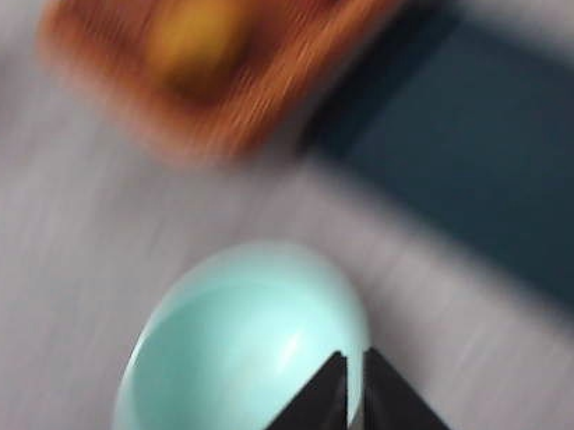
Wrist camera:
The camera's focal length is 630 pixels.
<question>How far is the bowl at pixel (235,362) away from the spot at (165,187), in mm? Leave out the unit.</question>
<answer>140</answer>
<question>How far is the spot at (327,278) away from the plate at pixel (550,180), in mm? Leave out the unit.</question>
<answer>151</answer>
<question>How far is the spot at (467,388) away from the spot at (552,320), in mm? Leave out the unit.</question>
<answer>62</answer>
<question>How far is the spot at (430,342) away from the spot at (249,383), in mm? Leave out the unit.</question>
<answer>107</answer>
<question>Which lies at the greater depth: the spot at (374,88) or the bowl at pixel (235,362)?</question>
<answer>spot at (374,88)</answer>
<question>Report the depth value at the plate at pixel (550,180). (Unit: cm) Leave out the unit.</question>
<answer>37.5</answer>
